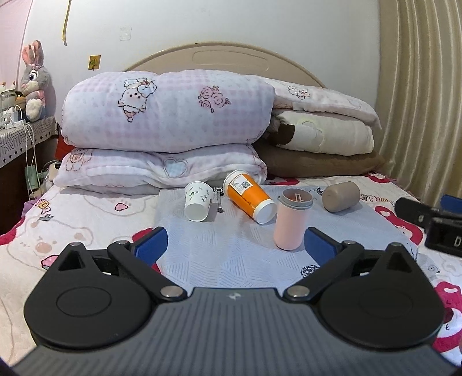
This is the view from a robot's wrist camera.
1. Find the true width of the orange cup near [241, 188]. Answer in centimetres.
6.9 centimeters
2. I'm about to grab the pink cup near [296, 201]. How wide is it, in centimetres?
5.6 centimeters
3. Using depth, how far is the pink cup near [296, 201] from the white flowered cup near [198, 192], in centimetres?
22.8 centimeters
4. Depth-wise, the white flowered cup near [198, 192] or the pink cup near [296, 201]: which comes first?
the pink cup
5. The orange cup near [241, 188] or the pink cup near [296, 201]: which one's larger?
the orange cup
